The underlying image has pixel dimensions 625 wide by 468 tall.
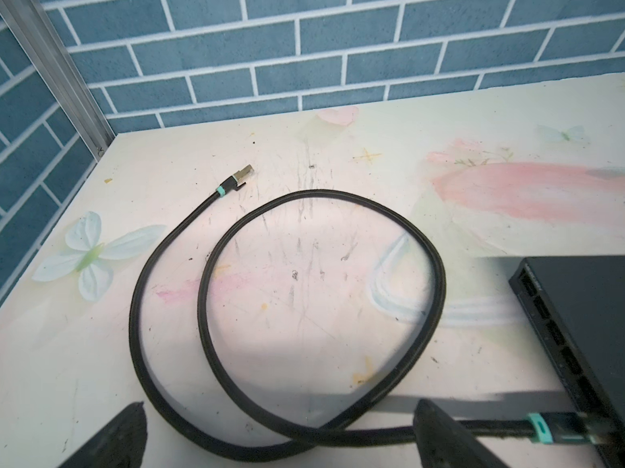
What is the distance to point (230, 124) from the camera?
377 millimetres

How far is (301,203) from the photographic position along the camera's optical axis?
0.26 metres

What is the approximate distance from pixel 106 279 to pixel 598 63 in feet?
2.12

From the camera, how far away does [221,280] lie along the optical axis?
207mm

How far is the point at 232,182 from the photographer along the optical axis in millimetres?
279

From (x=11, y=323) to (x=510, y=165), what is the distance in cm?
46.1

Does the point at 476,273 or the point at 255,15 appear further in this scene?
the point at 255,15

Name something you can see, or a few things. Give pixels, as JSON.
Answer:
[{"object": "black braided cable", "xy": [319, 310]}]

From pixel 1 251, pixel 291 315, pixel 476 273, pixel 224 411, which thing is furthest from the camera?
pixel 1 251

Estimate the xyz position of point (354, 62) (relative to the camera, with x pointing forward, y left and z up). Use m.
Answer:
(0.398, -0.052, 0.217)

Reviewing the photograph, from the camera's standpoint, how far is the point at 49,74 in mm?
331

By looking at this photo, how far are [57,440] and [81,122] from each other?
0.42 meters

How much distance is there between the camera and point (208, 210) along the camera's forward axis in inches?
10.25

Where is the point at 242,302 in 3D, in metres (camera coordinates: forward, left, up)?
(0.194, 0.054, -0.048)

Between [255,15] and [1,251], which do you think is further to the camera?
[255,15]

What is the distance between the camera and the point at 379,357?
0.17 metres

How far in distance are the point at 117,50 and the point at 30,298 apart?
1.045 feet

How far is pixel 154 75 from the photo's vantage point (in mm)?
372
